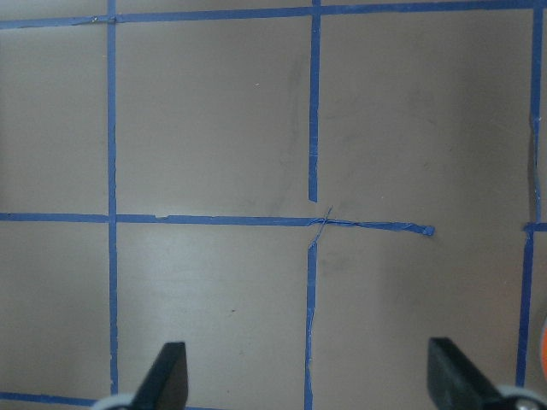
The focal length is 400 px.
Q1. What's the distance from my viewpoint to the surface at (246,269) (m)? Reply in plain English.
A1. The camera sees the surface at (246,269) at a depth of 0.470 m.

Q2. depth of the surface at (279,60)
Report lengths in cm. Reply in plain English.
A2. The surface at (279,60) sits 45.1 cm from the camera.

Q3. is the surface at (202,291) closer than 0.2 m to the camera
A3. no

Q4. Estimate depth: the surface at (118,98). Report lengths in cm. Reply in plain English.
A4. Measured from the camera, the surface at (118,98) is 47.5 cm away.

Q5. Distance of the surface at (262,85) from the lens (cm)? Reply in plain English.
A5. The camera is separated from the surface at (262,85) by 45.5 cm.

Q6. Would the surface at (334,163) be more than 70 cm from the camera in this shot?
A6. no

